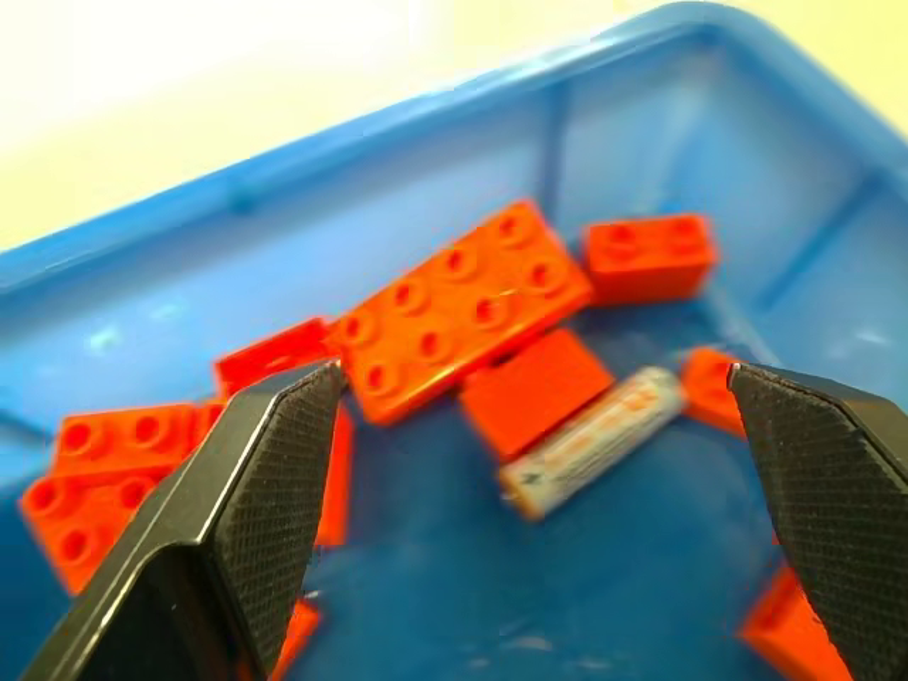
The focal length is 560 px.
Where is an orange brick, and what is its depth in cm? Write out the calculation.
Position in the image: (538, 393)
Endpoints: (475, 429), (585, 347)
Apparent size = sqrt((585 - 475)^2 + (429 - 347)^2) = 137 px
Real size: about 3.6 cm
Distance = focal length * real size / apparent size = 560 * 3.6 / 137 = 14.7 cm
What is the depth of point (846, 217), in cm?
12.1
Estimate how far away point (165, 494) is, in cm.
6.1
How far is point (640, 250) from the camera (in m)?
0.15
